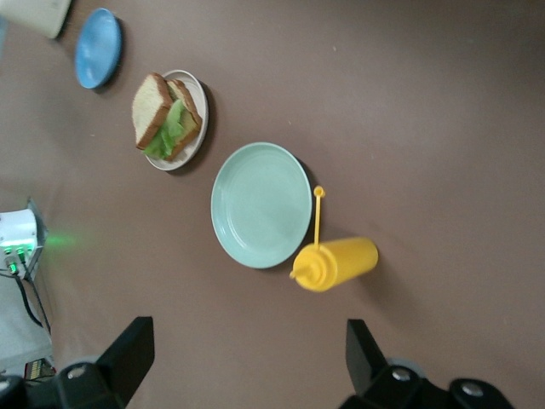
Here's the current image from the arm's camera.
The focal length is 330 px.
left or right to line up w/ the yellow squeeze bottle?
Answer:
right
How deep is the mint-green plate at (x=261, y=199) relative to the fingertips, in the gripper's pointing direction? Roughly is fine.
Answer:
38 cm
Is the arm lined up on the mint-green plate, give or take 4.2 cm? (Y/N)
Answer:
Y
Would a 34 cm advance of the TCP along its approach vector fall short of the yellow squeeze bottle? (Y/N)
Answer:
N
